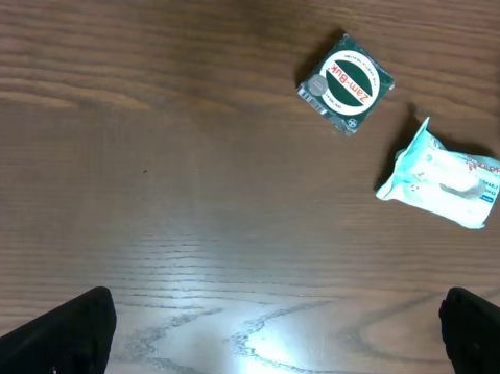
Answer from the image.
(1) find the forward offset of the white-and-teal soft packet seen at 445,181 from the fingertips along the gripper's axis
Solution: 0.21 m
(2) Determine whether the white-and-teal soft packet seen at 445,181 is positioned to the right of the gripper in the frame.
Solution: Yes
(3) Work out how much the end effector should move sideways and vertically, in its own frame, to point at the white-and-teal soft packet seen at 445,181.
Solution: Right: 0.15 m / down: 0.06 m
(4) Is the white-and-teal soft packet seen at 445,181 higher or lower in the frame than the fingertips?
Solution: Higher
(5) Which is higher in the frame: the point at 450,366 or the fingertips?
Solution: The fingertips
